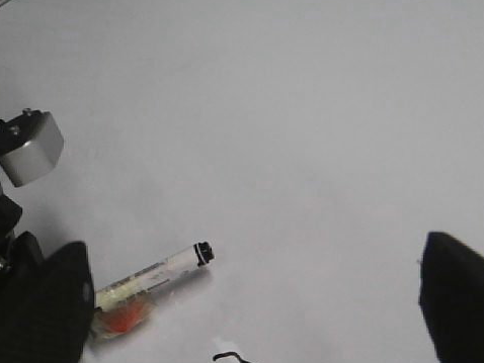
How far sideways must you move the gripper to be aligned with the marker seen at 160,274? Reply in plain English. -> To be in line with the marker seen at 160,274, the fingertips should slide 6.9 cm left.
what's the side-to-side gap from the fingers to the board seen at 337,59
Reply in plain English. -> The sideways correction needed to align the end effector with the board seen at 337,59 is 7.5 cm right.
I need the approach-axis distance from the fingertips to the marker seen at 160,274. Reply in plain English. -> In the gripper's forward direction, the gap from the tips to the marker seen at 160,274 measures 20.0 cm.
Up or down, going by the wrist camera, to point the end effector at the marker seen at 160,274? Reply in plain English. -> Seen from the hand camera, aiming at the marker seen at 160,274 calls for a shift down.
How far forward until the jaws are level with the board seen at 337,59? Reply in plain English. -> Along the gripper's pointing direction, the board seen at 337,59 lies ahead of the fingertips by 34.6 cm.
